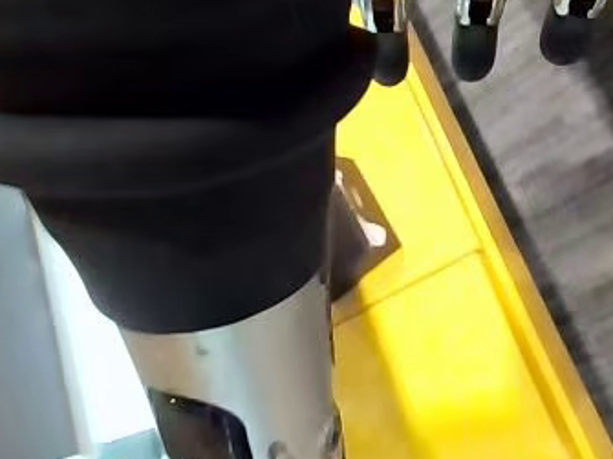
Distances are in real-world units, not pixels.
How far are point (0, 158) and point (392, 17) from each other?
0.361ft

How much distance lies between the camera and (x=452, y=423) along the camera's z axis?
0.453m

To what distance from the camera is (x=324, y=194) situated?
6.7cm

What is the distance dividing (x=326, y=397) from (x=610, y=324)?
1.968 ft

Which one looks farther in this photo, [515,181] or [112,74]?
[515,181]

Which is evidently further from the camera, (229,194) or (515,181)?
(515,181)

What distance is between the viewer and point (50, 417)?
38.77 inches

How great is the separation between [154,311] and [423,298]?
43.3cm

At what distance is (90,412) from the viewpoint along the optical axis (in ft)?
3.255

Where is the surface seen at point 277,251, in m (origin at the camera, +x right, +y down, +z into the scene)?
(-0.003, 0.002, 0.064)

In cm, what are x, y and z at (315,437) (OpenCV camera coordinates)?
(0.2, 3.0, 8.3)

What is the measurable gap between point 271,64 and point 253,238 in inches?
0.75

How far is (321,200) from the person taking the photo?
6.7 cm

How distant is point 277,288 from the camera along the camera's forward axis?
0.067 metres

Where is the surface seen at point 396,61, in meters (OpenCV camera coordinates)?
(0.025, -0.047, 0.150)

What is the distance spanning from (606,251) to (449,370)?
0.859ft

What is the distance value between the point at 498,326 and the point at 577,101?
0.332 meters

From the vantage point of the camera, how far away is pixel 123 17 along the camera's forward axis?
0.047m

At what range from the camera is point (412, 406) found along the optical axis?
1.566 ft

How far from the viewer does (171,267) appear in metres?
0.062

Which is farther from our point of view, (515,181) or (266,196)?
(515,181)
